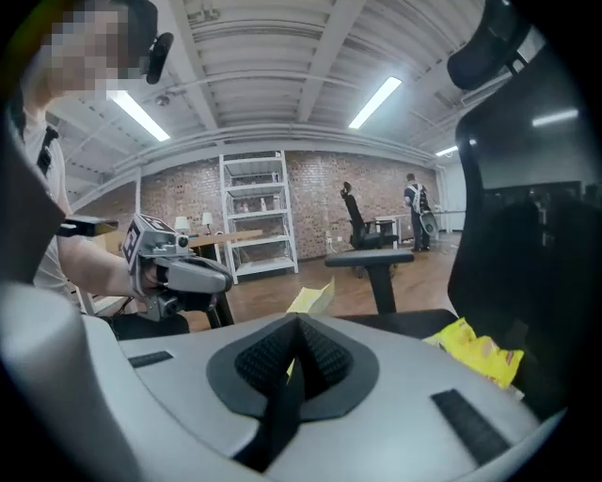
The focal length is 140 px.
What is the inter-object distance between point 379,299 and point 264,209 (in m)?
1.94

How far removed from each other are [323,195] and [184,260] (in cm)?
286.8

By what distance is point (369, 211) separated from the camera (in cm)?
303.2

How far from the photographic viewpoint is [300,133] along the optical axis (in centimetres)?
231.7

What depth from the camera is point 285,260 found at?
239.7 cm

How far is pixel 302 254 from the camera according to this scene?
277.6 centimetres

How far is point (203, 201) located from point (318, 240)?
7.688 feet

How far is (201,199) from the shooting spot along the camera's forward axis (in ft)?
7.52

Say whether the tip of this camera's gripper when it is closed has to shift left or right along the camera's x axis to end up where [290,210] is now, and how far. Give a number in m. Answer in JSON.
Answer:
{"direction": "left", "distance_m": 0.128}

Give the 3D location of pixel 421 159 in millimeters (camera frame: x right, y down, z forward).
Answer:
(3878, -2529, 3281)

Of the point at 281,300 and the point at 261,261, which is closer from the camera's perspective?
the point at 281,300

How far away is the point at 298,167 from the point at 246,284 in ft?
7.80

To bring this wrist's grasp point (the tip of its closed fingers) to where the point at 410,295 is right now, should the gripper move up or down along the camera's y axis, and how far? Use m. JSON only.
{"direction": "down", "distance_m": 0.459}

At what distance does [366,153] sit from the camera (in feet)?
9.66

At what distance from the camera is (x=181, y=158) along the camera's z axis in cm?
210.4

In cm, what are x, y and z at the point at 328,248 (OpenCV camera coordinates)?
(60.9, 17.7, 287.7)

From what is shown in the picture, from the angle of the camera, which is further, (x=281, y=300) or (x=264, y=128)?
(x=264, y=128)

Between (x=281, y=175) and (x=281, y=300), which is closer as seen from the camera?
(x=281, y=300)

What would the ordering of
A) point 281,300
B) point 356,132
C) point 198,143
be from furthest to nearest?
point 356,132, point 198,143, point 281,300

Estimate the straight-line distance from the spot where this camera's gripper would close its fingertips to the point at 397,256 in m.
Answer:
0.34

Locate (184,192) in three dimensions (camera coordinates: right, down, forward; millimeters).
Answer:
(-2185, -899, 2200)

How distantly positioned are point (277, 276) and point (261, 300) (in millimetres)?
742

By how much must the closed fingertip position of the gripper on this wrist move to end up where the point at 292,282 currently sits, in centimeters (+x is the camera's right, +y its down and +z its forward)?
(-8.8, 52.3, 172.1)

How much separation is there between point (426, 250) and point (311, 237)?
2.27 metres

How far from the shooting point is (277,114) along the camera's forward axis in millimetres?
2142

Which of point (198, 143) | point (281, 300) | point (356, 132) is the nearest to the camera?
point (281, 300)

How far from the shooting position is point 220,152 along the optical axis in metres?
2.31
